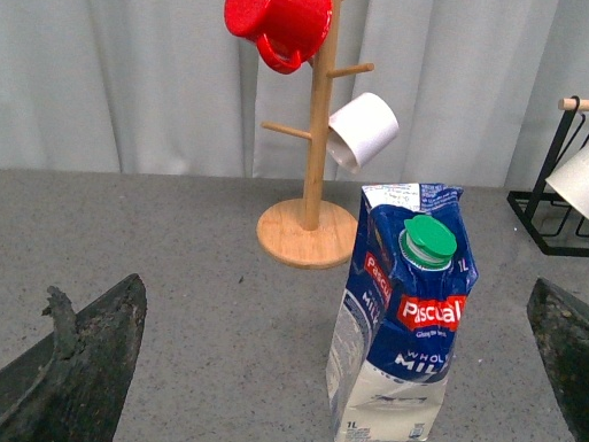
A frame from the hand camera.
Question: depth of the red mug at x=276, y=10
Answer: 365mm

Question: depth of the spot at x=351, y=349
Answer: 354mm

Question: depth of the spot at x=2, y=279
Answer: 486mm

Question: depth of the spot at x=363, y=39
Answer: 564mm

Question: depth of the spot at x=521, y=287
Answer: 531mm

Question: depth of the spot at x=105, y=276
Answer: 501mm

